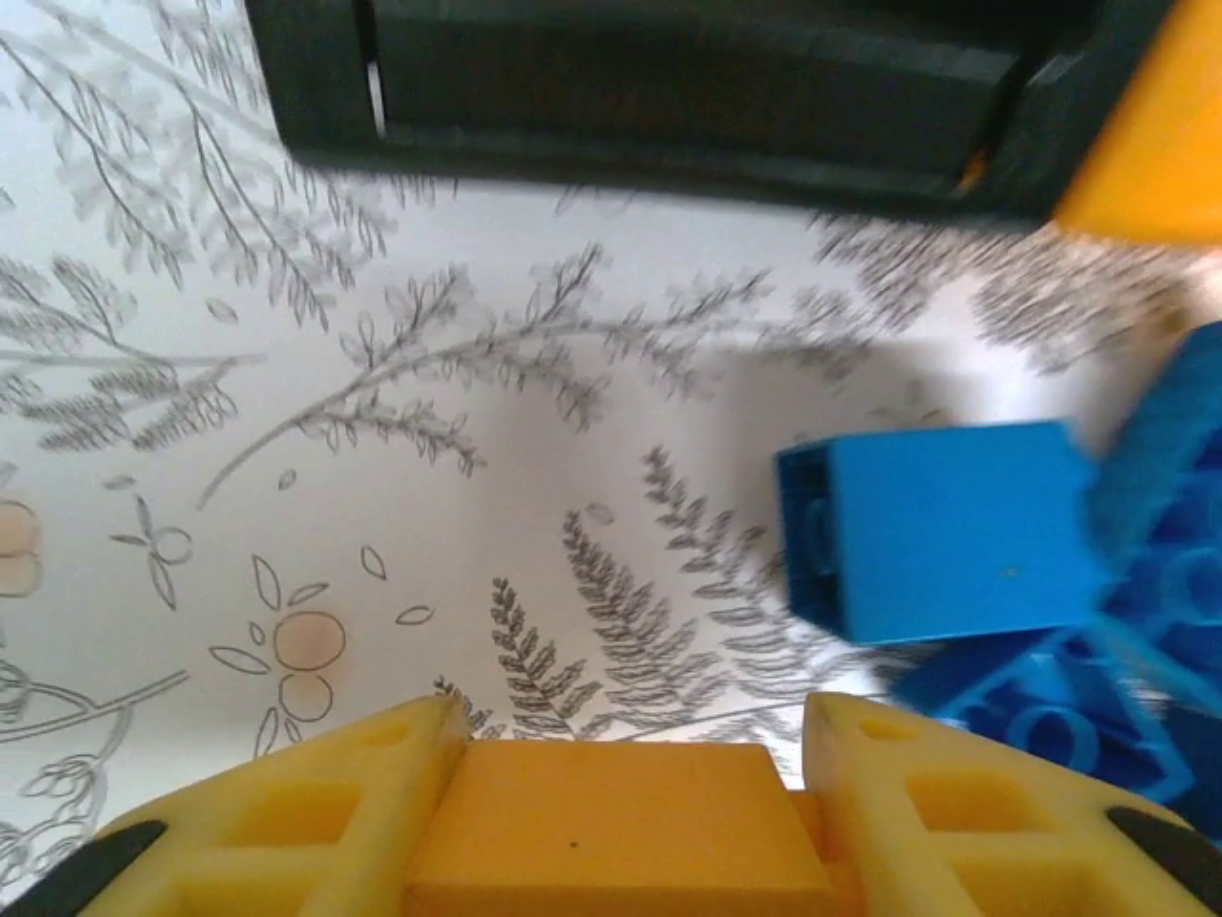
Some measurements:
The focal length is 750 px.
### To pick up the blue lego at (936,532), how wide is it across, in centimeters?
3cm

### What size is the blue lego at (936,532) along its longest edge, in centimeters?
5cm

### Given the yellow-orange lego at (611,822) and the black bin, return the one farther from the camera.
the black bin

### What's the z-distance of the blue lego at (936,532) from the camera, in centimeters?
11cm

